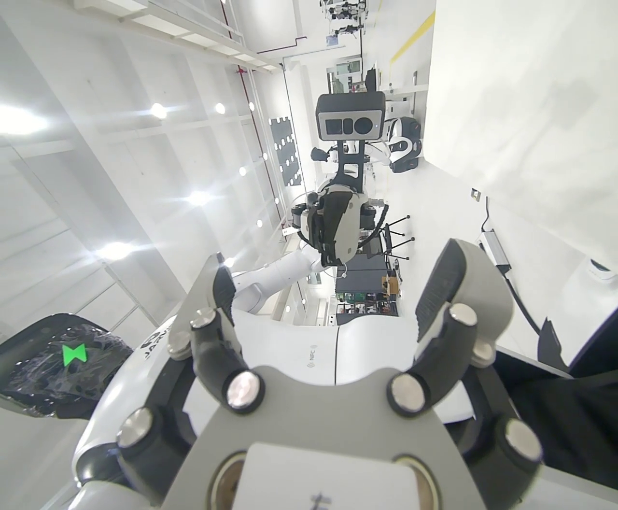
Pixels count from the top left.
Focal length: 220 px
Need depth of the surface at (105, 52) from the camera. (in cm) 376.5 cm.
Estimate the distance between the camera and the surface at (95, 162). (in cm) 353.9 cm.
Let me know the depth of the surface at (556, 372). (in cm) 45.5 cm.
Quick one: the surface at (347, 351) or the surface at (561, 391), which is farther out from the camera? The surface at (561, 391).
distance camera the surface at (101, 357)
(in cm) 45.2 cm.
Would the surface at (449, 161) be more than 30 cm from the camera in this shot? Yes.
